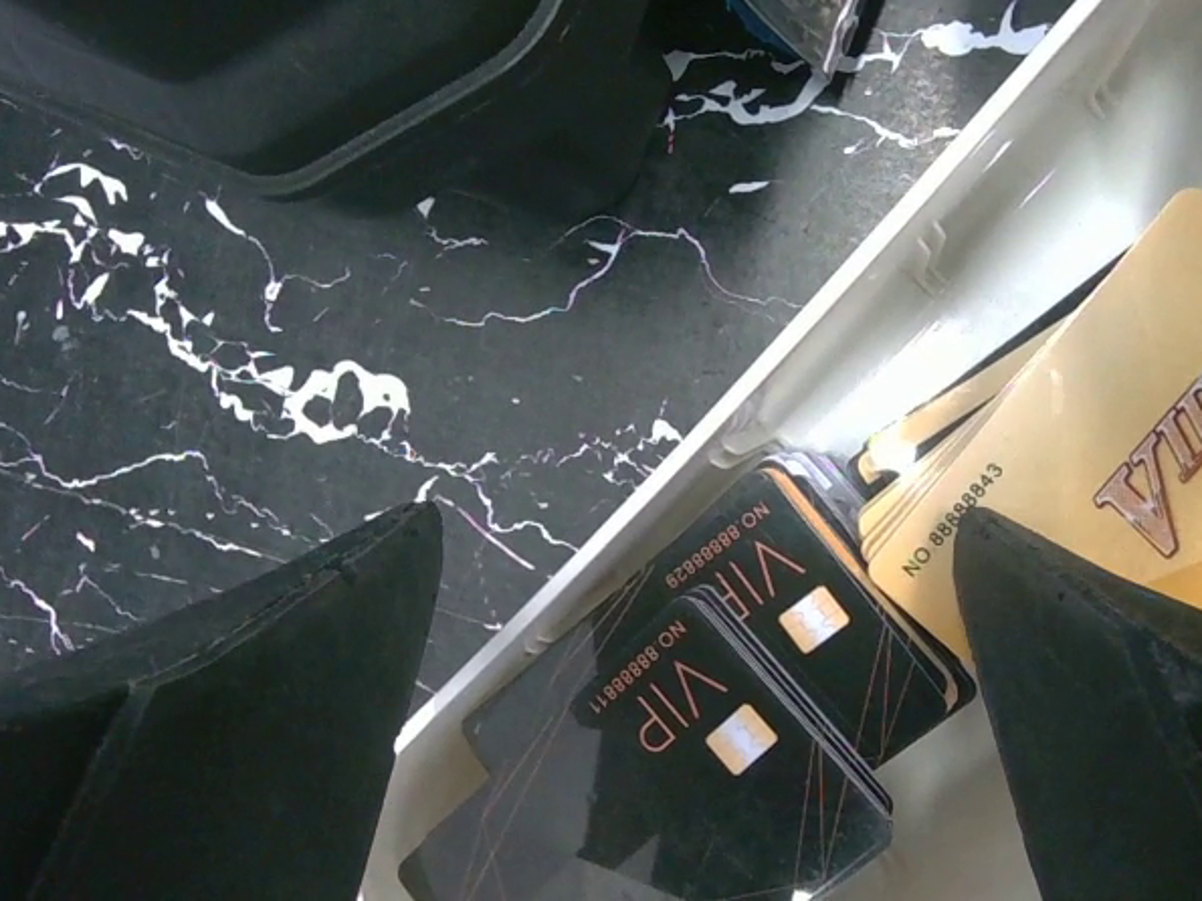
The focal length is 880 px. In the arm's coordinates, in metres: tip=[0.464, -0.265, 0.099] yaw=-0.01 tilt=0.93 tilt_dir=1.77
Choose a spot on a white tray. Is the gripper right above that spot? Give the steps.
White tray: at (1124, 118)
Where the gripper would land: (719, 520)
Gap right in the picture ~ 0.081 m
Gap up in the picture ~ 0.091 m
Picture right, in the arm's axes = (cos(yaw), sin(yaw)) = (cos(-0.01), sin(-0.01)) = (1.000, -0.010)
Picture up, in the arm's axes = (-sin(yaw), cos(yaw)) = (0.010, 1.000)
Move = gap right * picture right + gap up * picture up = 0.081 * (1.000, -0.010) + 0.091 * (0.010, 1.000) = (0.082, 0.090) m
New position = tip + move = (0.464, -0.265) + (0.082, 0.090) = (0.546, -0.175) m
Distance to move = sqrt(0.082**2 + 0.090**2) = 0.122 m
Lined up (within 0.02 m)? 0.122 >= 0.02, so no
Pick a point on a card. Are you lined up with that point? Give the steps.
Card: at (1178, 441)
Where the gripper would land: (719, 520)
Gap right in the picture ~ 0.079 m
Gap up in the picture ~ 0.016 m
Picture right, in the arm's axes = (cos(yaw), sin(yaw)) = (cos(-0.01), sin(-0.01)) = (1.000, -0.010)
Picture up, in the arm's axes = (-sin(yaw), cos(yaw)) = (0.010, 1.000)
Move = gap right * picture right + gap up * picture up = 0.079 * (1.000, -0.010) + 0.016 * (0.010, 1.000) = (0.079, 0.015) m
New position = tip + move = (0.464, -0.265) + (0.079, 0.015) = (0.543, -0.250) m
Distance to move = sqrt(0.079**2 + 0.015**2) = 0.080 m
Lined up (within 0.02 m)? 0.080 >= 0.02, so no
